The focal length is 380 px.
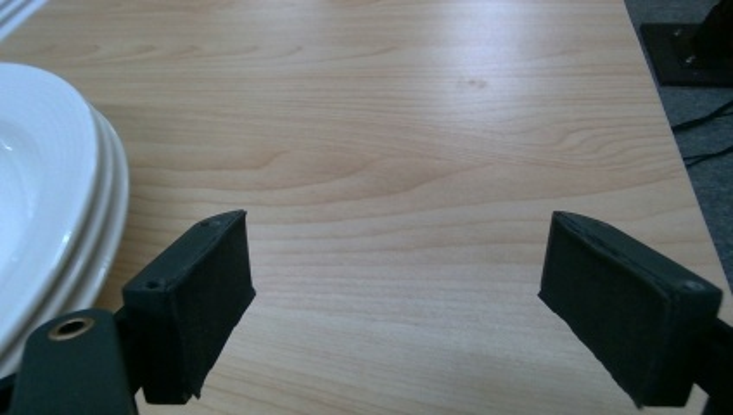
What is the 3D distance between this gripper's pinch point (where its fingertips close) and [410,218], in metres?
0.07

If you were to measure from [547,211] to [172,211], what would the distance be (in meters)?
0.19

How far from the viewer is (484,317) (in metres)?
0.15

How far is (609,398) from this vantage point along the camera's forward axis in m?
0.13

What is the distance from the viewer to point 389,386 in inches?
5.50

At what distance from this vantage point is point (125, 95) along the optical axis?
255 millimetres

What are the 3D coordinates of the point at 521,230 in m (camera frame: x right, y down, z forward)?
(0.070, 0.011, 0.168)

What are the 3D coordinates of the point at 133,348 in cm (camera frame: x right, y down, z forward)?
(-3.9, 2.4, 6.3)

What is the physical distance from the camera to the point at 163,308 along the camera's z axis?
0.06m

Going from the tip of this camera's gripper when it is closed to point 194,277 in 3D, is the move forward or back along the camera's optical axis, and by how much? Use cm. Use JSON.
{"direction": "back", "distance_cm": 4.4}

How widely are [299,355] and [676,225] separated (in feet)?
0.56

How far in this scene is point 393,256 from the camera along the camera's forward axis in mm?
168

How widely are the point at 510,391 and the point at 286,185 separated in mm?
137

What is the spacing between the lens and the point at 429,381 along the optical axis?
0.14 meters

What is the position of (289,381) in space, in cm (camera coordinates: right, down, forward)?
(-2.9, 6.7, 14.4)

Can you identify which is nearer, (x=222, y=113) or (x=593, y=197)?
(x=593, y=197)

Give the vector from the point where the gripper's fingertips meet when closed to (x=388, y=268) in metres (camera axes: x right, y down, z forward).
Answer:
(0.001, 0.021, 0.053)

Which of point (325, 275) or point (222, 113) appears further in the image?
point (222, 113)

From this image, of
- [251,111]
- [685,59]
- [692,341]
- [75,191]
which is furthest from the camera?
[685,59]

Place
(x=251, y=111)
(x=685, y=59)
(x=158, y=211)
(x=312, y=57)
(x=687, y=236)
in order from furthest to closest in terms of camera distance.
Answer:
1. (x=685, y=59)
2. (x=312, y=57)
3. (x=251, y=111)
4. (x=158, y=211)
5. (x=687, y=236)

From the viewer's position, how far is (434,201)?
0.18 meters

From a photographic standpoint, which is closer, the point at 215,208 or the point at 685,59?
the point at 215,208

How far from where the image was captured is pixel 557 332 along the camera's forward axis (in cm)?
14.3

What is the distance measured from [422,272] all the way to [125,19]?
1.081 ft

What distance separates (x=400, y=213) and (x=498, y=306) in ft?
0.20

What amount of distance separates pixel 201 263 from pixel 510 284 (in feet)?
0.41

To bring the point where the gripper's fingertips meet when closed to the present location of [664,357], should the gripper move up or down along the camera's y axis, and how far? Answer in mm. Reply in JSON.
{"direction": "down", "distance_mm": 18}
